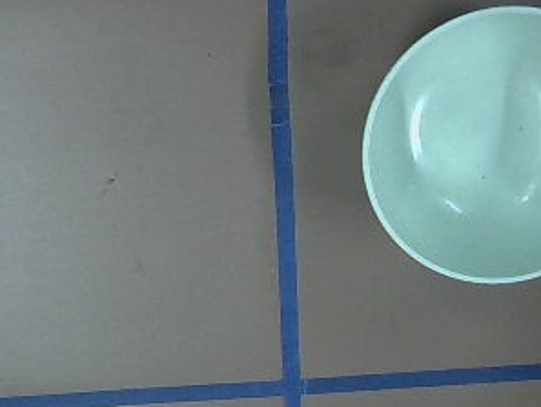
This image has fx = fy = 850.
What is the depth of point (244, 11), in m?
0.440
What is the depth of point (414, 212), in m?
0.436
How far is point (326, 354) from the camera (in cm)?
48.3
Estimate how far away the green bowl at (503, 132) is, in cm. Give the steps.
Real size ≈ 13.3 cm
Opposite edges: (503, 8), (503, 281)
Apparent size = 281 - 8 = 273 px
Depth = focal length · real size / apparent size = 850 · 13.3 / 273 = 41.4 cm
